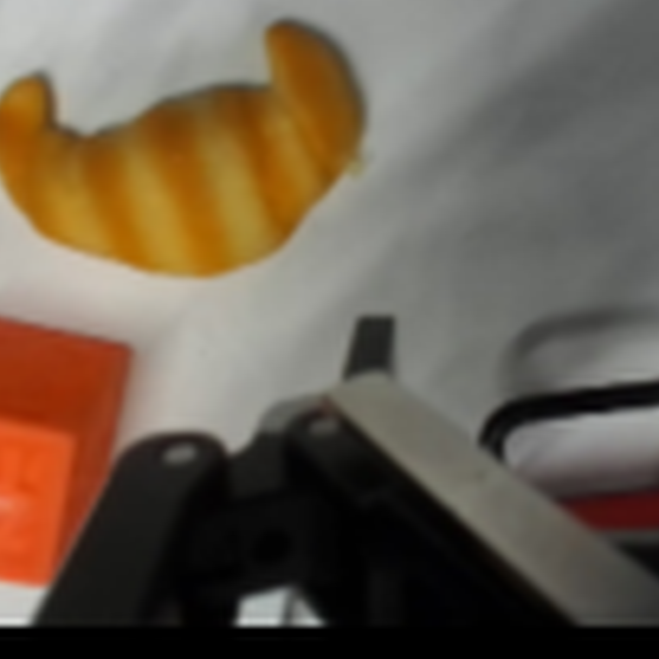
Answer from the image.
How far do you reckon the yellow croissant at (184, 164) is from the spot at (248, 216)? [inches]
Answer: About 0.9 in, straight-line.
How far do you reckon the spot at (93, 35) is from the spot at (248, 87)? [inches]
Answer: About 1.8 in, straight-line.
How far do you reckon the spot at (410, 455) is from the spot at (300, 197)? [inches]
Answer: About 5.6 in, straight-line.
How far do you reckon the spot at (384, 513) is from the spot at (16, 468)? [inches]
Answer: About 6.7 in, straight-line.
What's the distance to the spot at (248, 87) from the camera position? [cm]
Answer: Approximately 23.3 cm.
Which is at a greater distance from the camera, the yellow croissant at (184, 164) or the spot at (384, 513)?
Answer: The yellow croissant at (184, 164), I'd say.
